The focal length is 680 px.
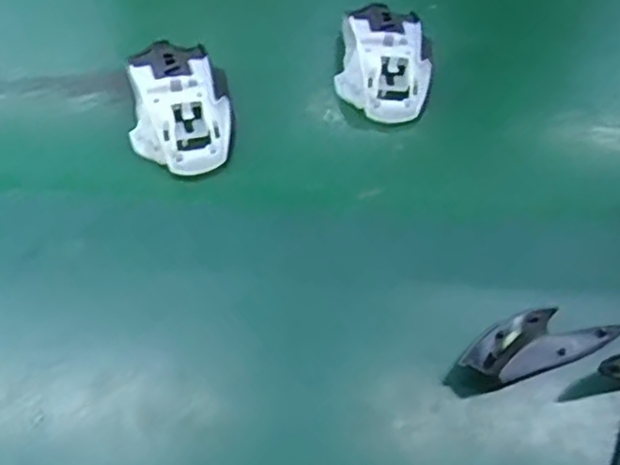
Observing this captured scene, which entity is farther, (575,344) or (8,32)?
(8,32)

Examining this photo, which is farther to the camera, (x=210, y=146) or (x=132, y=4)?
(x=132, y=4)

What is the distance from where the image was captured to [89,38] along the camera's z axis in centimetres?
75.8

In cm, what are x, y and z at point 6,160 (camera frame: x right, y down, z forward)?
(-19.7, -4.7, 42.9)

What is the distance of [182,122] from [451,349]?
0.832 feet

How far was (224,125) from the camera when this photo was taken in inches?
17.41

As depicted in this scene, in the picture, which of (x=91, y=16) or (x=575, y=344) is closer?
(x=575, y=344)

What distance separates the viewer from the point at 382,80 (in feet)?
1.591

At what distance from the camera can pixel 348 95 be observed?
19.33 inches

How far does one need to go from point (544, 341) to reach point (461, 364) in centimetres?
5.9

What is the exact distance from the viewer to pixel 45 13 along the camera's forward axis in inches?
29.21

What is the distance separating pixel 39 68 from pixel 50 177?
42.5cm

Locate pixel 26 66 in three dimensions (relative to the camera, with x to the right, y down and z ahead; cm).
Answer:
(-33.5, -19.7, 78.7)

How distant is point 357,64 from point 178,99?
13.5 cm

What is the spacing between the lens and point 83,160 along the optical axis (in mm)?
435

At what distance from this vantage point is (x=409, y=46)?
0.488 m

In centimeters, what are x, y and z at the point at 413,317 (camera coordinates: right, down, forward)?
(7.6, 6.2, 50.4)

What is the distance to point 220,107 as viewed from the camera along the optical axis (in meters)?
0.443

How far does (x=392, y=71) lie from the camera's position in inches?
19.21

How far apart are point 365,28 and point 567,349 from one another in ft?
0.834

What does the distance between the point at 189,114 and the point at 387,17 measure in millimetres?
166
